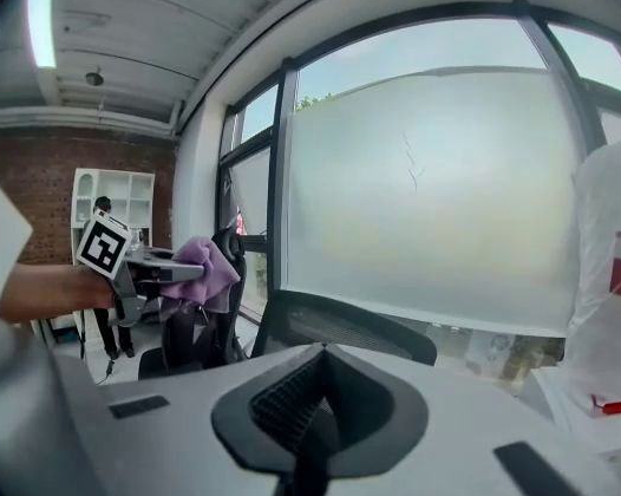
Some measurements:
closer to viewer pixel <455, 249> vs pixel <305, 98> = pixel <455, 249>
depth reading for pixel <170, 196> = 215 cm
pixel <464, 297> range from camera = 57 cm
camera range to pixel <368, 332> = 33 cm
